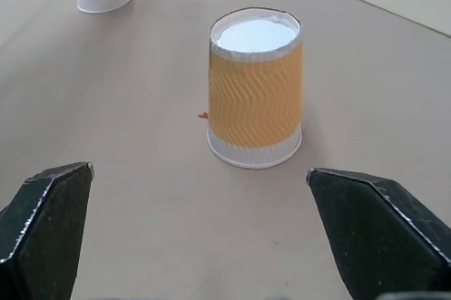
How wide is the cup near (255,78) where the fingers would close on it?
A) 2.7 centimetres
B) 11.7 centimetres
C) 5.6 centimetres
C
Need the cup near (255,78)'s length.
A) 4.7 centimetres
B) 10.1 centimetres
B
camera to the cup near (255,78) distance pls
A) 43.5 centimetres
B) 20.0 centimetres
B
